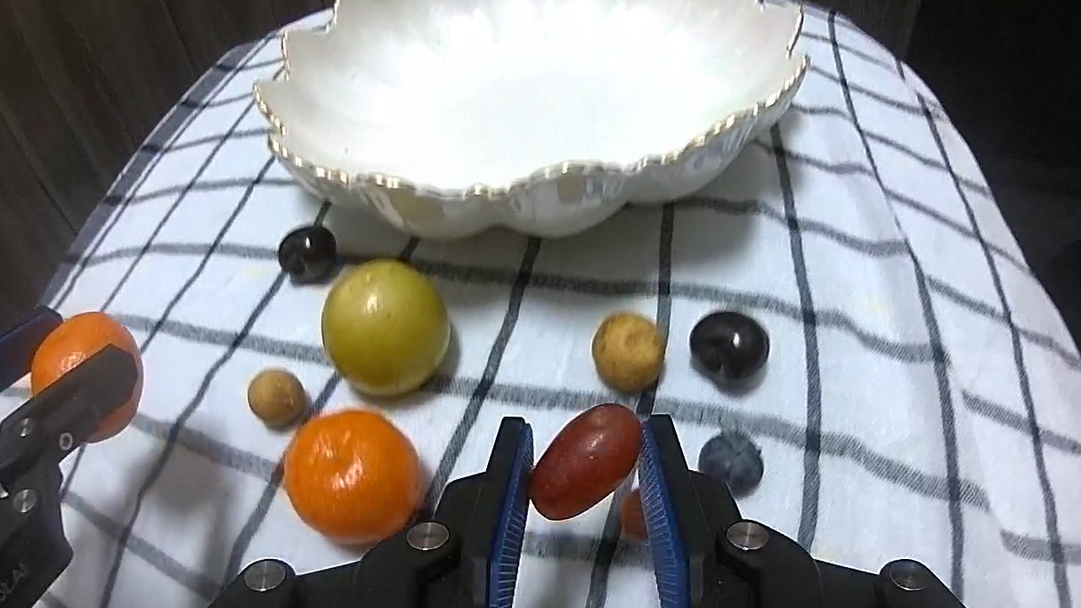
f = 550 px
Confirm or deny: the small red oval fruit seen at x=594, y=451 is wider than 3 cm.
nope

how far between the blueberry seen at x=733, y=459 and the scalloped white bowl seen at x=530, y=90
24 cm

